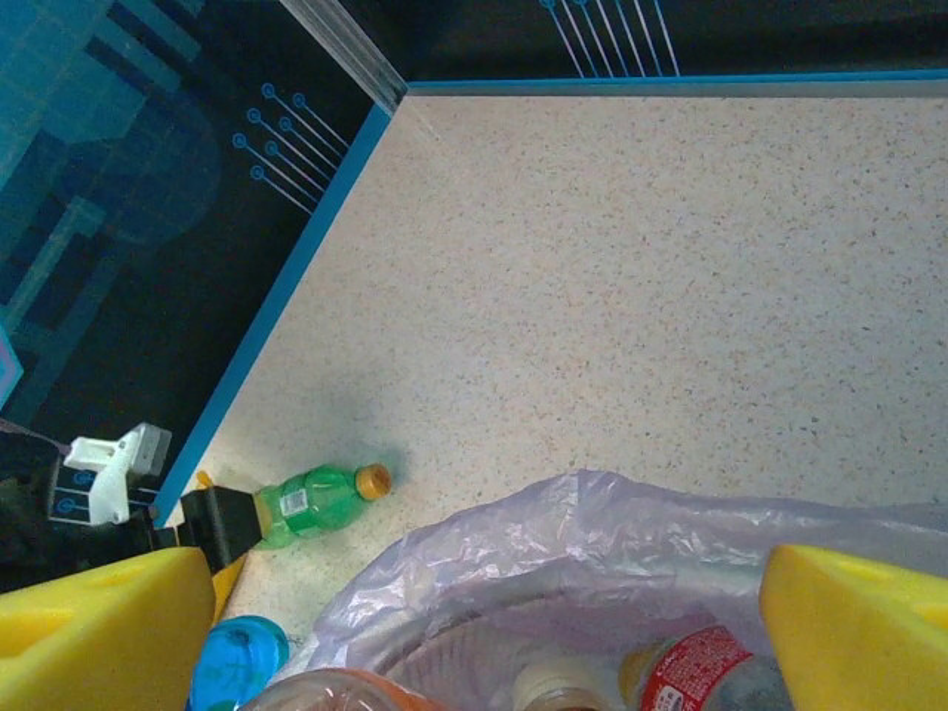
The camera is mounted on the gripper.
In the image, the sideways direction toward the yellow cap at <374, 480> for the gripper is left.
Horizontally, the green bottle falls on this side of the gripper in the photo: left
